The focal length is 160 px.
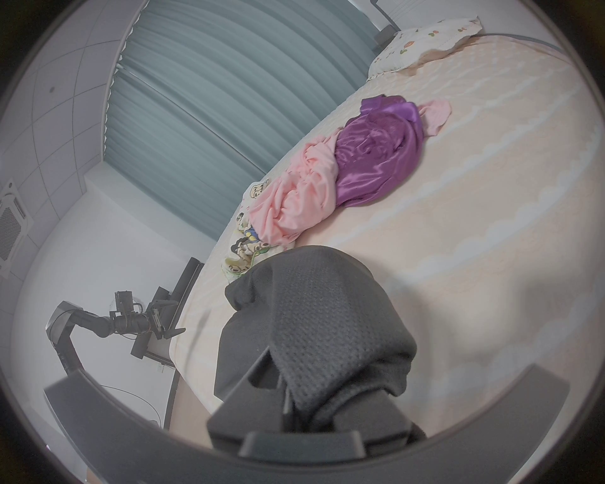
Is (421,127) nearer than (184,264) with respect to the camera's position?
Yes

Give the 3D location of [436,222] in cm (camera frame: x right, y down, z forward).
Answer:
(11.1, -1.6, 11.1)

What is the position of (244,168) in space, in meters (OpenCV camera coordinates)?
(-0.629, -0.805, 1.638)

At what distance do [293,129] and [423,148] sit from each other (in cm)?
148.4

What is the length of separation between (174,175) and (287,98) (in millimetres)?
1682

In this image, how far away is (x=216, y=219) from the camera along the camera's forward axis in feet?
7.406

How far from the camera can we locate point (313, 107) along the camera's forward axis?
1147 mm

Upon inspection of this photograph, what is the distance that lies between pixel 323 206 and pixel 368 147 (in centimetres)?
12.1

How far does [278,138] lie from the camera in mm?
1382

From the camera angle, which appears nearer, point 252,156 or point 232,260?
point 232,260

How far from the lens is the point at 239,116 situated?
47.95 inches

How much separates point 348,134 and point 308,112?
133.6 centimetres

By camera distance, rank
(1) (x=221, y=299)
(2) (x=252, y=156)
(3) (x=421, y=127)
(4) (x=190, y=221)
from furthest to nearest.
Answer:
(4) (x=190, y=221) → (2) (x=252, y=156) → (1) (x=221, y=299) → (3) (x=421, y=127)

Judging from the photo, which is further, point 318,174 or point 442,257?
point 318,174

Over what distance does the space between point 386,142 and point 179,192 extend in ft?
8.408

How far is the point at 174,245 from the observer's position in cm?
206.4

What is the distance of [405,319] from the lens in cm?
9.4

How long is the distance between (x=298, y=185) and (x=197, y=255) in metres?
2.642

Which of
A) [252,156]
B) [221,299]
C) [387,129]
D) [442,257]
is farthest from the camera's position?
[252,156]

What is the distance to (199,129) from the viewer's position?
1297 mm

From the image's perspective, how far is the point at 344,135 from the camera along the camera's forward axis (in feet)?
0.787

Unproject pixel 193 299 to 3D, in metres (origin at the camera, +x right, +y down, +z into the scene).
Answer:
(-0.580, 0.304, 0.753)

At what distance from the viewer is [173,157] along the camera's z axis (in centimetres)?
151.8
